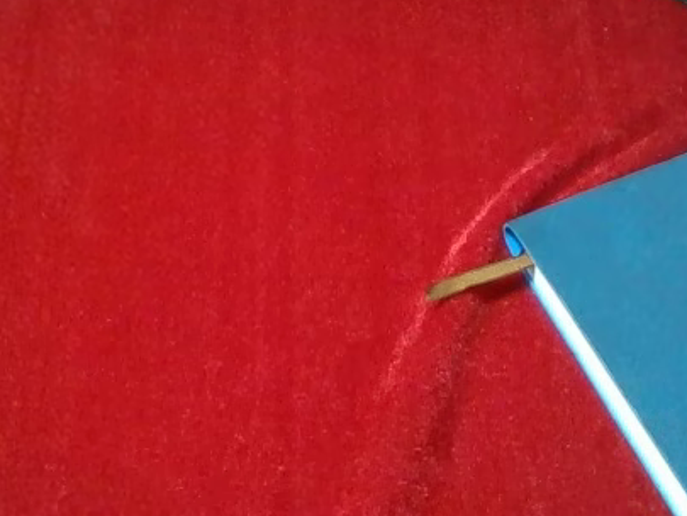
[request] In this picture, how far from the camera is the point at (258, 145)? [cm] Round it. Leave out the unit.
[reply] 43
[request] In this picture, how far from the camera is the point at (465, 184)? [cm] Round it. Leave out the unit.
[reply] 42
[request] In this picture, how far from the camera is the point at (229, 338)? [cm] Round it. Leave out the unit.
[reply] 38
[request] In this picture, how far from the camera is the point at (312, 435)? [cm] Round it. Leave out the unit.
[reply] 35
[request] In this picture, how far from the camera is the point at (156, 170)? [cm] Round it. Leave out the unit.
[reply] 42
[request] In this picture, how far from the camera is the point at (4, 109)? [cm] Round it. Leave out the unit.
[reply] 44
